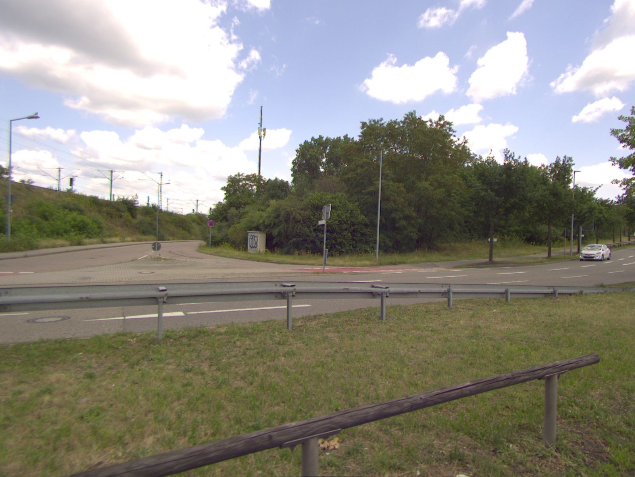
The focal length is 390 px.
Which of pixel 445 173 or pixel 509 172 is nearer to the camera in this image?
pixel 509 172

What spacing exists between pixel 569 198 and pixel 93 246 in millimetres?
41925

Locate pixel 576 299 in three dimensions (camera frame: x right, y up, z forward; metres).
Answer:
(6.45, -1.45, 9.55)

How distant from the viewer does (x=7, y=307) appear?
17.1 ft

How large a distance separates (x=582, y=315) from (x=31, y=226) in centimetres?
3795

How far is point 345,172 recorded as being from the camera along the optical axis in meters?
41.4

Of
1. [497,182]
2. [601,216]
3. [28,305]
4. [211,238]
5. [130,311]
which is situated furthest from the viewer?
[601,216]

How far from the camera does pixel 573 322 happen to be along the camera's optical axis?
21.9 feet

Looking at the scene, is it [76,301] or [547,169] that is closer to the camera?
[76,301]

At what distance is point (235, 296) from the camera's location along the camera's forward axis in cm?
660

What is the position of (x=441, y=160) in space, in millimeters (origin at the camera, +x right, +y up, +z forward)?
(14745, 8919, 46232)

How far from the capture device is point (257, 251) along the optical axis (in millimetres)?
31980

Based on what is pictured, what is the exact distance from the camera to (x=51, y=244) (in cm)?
3123

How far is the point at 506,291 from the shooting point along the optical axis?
9.64 m

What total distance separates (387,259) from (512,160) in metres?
11.1

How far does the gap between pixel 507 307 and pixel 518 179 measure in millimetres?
22633

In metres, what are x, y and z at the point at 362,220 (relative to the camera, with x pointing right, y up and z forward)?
(4.34, 1.63, 37.31)

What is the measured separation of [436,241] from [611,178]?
26905mm

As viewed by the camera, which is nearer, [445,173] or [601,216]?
[445,173]

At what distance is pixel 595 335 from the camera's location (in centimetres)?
579

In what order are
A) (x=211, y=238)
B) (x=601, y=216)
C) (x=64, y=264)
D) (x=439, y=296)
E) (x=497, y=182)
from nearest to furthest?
(x=439, y=296) < (x=64, y=264) < (x=497, y=182) < (x=211, y=238) < (x=601, y=216)

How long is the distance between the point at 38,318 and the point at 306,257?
2297 cm

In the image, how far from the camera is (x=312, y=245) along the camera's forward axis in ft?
111
